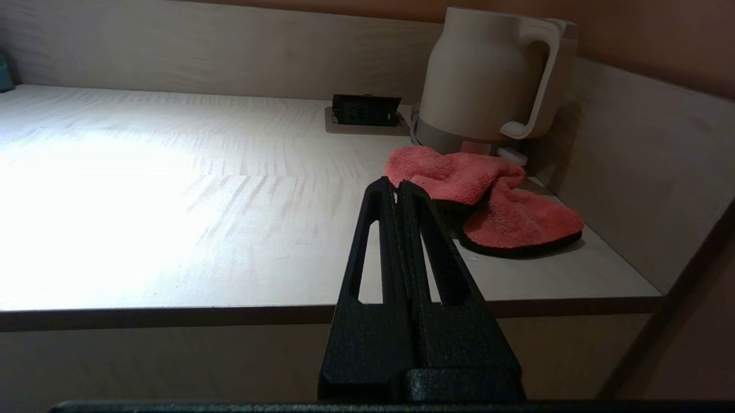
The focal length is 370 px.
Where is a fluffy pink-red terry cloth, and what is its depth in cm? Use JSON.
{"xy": [519, 224], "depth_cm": 34.7}
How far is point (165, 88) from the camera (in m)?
0.66
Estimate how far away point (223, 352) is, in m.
0.28
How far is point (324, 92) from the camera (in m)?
0.70
